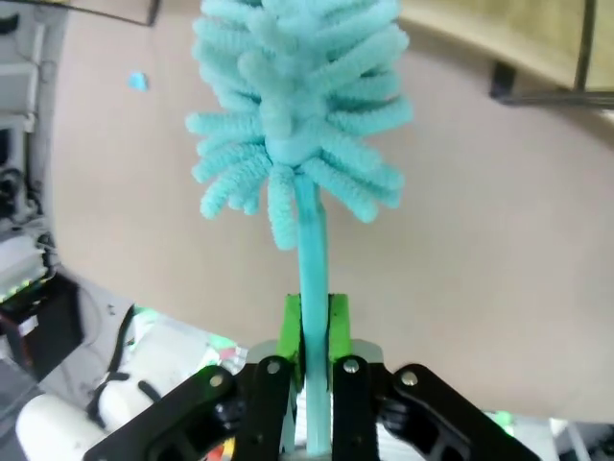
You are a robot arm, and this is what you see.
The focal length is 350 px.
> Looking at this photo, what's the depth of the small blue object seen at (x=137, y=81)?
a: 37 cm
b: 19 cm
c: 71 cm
a
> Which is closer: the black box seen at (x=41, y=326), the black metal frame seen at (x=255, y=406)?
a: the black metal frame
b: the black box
a
